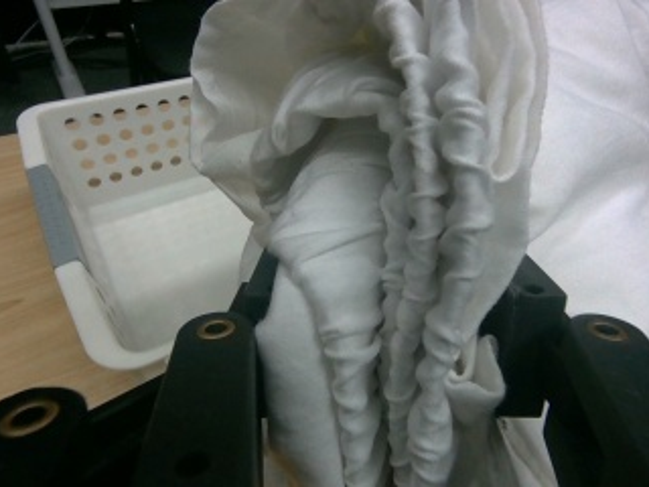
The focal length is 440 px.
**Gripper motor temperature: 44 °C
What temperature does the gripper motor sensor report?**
The gripper motor sensor reports 44 °C.

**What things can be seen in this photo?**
There is a bunched-up white cloth, a white basket with holes, a wooden-looking tabletop and black gripper parts.

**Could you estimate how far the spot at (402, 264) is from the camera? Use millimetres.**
The spot at (402, 264) sits 75 mm from the camera.

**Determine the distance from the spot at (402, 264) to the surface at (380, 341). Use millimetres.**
The distance of the spot at (402, 264) from the surface at (380, 341) is about 14 mm.

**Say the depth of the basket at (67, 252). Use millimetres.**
Seen from the camera, the basket at (67, 252) lies at a depth of 201 mm.

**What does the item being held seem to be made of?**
It seems to be made of soft fabric.

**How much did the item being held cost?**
Can't tell from the photo.

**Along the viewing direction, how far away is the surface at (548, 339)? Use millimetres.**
The depth of the surface at (548, 339) is 73 mm.

